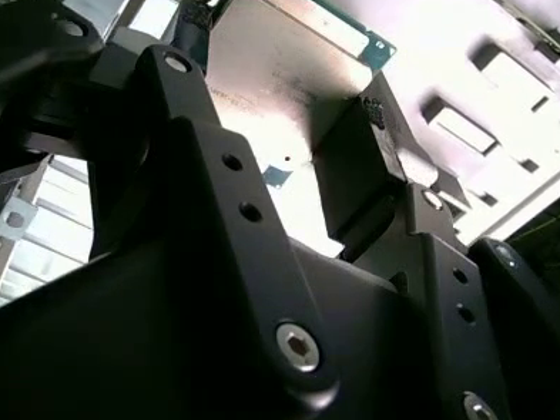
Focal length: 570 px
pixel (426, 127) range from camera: 40.2 centimeters
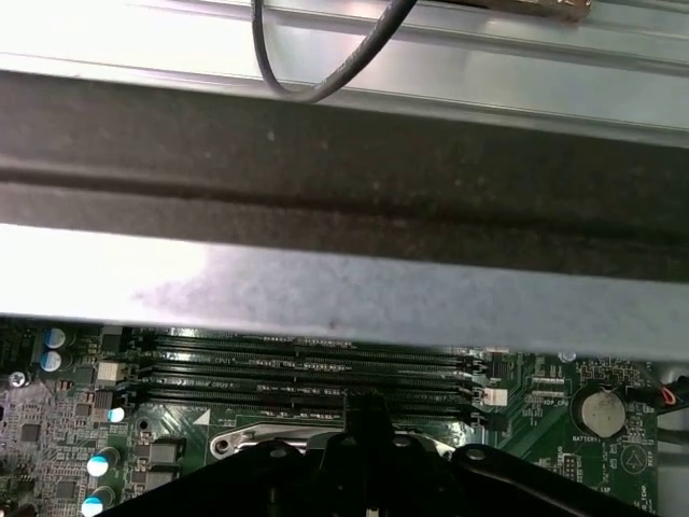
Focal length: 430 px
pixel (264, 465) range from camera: 9.8 centimeters
